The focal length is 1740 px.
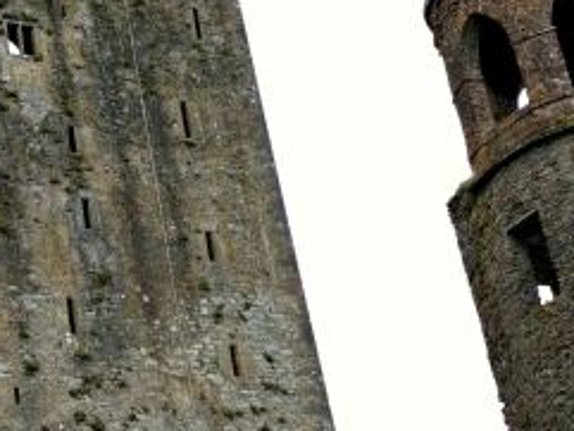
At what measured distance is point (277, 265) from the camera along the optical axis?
33.4m

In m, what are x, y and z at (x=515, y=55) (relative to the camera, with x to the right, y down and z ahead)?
(4.09, -2.86, 31.64)

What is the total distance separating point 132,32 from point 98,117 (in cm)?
264

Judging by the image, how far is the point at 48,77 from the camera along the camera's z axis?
33.6m

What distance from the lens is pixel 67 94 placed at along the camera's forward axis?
33.6 metres

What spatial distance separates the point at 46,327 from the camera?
3011cm

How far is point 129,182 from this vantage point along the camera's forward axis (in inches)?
1299

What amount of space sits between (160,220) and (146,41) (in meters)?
4.55

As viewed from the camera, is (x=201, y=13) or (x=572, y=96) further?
(x=201, y=13)

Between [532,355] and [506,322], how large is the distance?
1.04m

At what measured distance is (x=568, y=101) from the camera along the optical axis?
98.6 feet

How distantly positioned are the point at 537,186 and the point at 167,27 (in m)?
9.90

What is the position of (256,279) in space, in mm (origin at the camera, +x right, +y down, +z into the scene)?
(-587, 1217, 32916)

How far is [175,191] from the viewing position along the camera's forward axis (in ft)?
110

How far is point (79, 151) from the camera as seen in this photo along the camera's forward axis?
32.8m

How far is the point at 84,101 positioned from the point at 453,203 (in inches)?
298

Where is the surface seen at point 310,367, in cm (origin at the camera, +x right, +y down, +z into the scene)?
(44, 282, 3225)

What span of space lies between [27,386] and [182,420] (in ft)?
9.50

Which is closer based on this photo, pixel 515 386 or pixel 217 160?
pixel 515 386

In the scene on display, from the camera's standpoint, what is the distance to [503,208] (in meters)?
29.9
